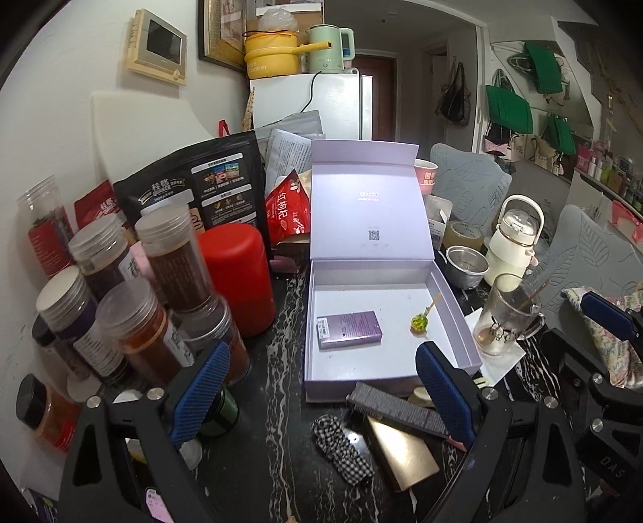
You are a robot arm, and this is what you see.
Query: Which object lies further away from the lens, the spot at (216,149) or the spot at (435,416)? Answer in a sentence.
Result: The more distant is the spot at (216,149).
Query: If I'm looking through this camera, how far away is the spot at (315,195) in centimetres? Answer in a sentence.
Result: I'd say 45 cm.
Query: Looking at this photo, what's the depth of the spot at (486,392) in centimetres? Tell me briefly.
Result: Around 7 cm.
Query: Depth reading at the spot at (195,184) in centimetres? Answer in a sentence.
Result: Its depth is about 32 cm.
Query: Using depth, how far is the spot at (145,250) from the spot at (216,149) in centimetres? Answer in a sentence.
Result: They're about 21 cm apart.
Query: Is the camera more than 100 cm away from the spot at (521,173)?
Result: yes
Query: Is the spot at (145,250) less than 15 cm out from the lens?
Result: no
